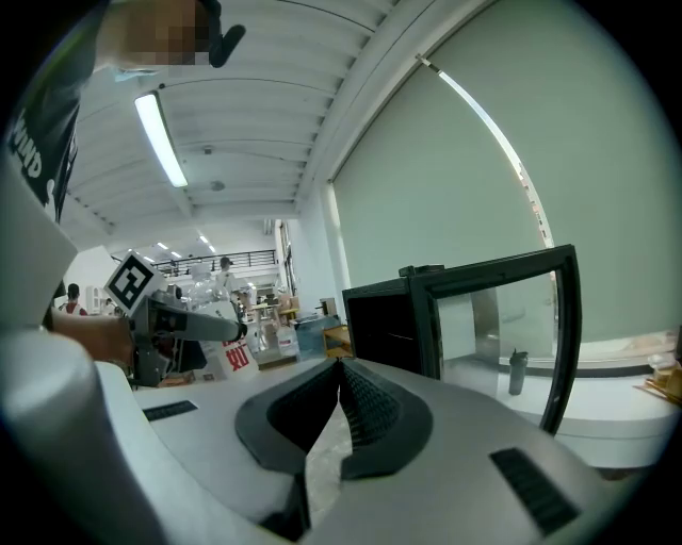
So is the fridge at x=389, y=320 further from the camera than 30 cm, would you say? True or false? true
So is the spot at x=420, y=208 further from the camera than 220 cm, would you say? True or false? false
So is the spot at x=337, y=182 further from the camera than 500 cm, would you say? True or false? false
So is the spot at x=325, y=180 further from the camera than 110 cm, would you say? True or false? true
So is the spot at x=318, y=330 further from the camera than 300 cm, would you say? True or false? false
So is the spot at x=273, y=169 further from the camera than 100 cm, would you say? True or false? true
